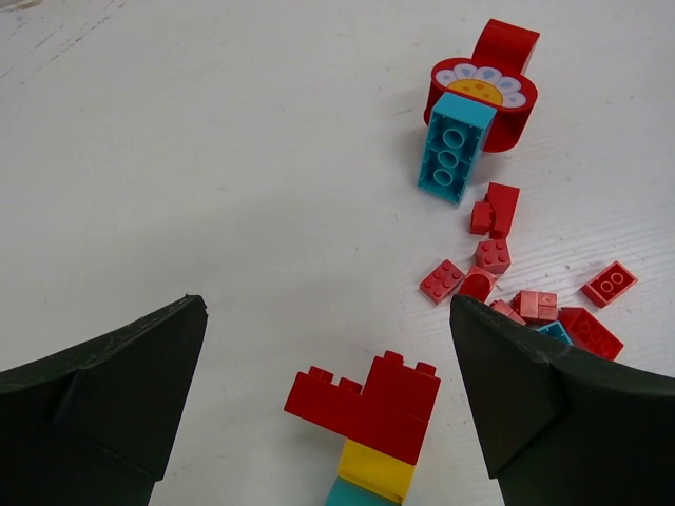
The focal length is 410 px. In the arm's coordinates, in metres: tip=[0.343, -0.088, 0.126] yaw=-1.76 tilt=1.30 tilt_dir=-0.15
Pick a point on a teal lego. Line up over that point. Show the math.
Teal lego: at (460, 123)
Going straight down, the gripper lands at: (362, 357)
Error right in the image: about 0.066 m
Error up in the image: about 0.116 m
Image right, in the arm's axes = (cos(yaw), sin(yaw)) = (cos(-1.76), sin(-1.76)) = (-0.188, -0.982)
Image up, in the arm's axes = (-sin(yaw), cos(yaw)) = (0.982, -0.188)
Move = error right * image right + error up * image up = 0.066 * (-0.188, -0.982) + 0.116 * (0.982, -0.188) = (0.102, -0.087) m
New position = tip + move = (0.343, -0.088) + (0.102, -0.087) = (0.445, -0.175) m
Length of the move = sqrt(0.102^2 + (-0.087)^2) = 0.134 m
Lined up before moving (within 0.02 m)? 0.134 >= 0.02, so no
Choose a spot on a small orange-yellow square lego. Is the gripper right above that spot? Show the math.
Small orange-yellow square lego: at (371, 469)
Going straight down, the gripper lands at: (362, 357)
Error right in the image: about 0.009 m
Error up in the image: about -0.057 m
Image right, in the arm's axes = (cos(yaw), sin(yaw)) = (cos(-1.76), sin(-1.76)) = (-0.188, -0.982)
Image up, in the arm's axes = (-sin(yaw), cos(yaw)) = (0.982, -0.188)
Move = error right * image right + error up * image up = 0.009 * (-0.188, -0.982) + (-0.057) * (0.982, -0.188) = (-0.058, 0.002) m
New position = tip + move = (0.343, -0.088) + (-0.058, 0.002) = (0.285, -0.086) m
Length of the move = sqrt((-0.058)^2 + 0.002^2) = 0.058 m
Lined up (within 0.02 m)? 0.058 >= 0.02, so no
